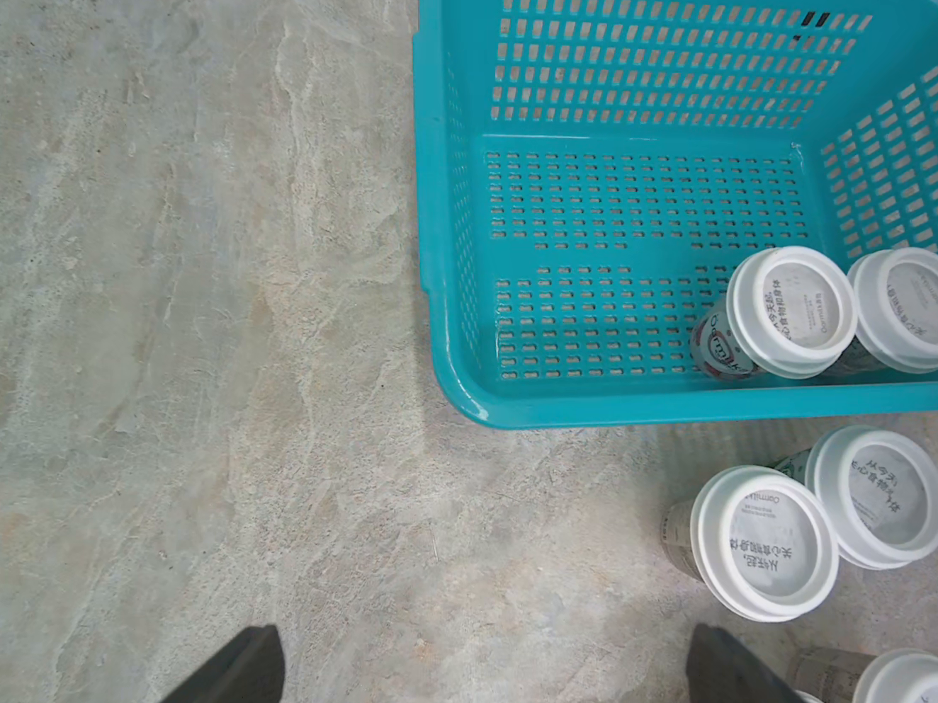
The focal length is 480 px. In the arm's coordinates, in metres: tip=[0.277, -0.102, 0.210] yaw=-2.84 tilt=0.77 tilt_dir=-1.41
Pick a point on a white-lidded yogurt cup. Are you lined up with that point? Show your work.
White-lidded yogurt cup: pixel (749, 537)
Going straight down, the gripper lands at: (446, 563)
Gap right in the image ≈ 0.151 m
Gap up in the image ≈ 0.013 m
Image right, in the arm's axes = (cos(yaw), sin(yaw)) = (cos(-2.84), sin(-2.84)) = (-0.955, -0.297)
Image up, in the arm's axes = (-sin(yaw), cos(yaw)) = (0.297, -0.955)
Move = gap right * image right + gap up * image up = 0.151 * (-0.955, -0.297) + 0.013 * (0.297, -0.955) = (-0.140, -0.057) m
Target = tip + move = (0.277, -0.102) + (-0.140, -0.057) = (0.137, -0.159) m
Distance to move = sqrt((-0.140)^2 + (-0.057)^2) = 0.151 m
Lined up (within 0.02 m)? 0.151 >= 0.02, so no
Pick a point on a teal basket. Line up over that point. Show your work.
Teal basket: pixel (669, 115)
Going straight down, the gripper lands at: (446, 563)
Gap right in the image ≈ 0.161 m
Gap up in the image ≈ 0.296 m
Image right, in the arm's axes = (cos(yaw), sin(yaw)) = (cos(-2.84), sin(-2.84)) = (-0.955, -0.297)
Image up, in the arm's axes = (-sin(yaw), cos(yaw)) = (0.297, -0.955)
Move = gap right * image right + gap up * image up = 0.161 * (-0.955, -0.297) + 0.296 * (0.297, -0.955) = (-0.066, -0.330) m
Target = tip + move = (0.277, -0.102) + (-0.066, -0.330) = (0.211, -0.432) m
Distance to move = sqrt((-0.066)^2 + (-0.330)^2) = 0.337 m
Lined up before the move (within 0.02 m)? 0.337 >= 0.02, so no
